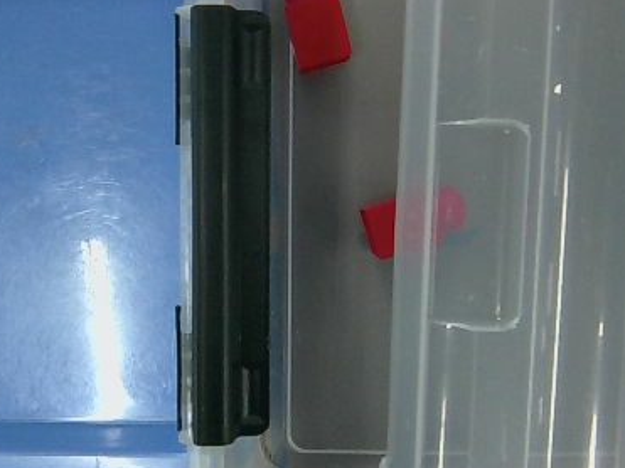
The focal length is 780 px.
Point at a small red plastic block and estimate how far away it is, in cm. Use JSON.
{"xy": [314, 5], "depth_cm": 43.7}
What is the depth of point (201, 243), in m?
0.316
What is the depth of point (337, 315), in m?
0.486
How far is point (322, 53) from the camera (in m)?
0.441
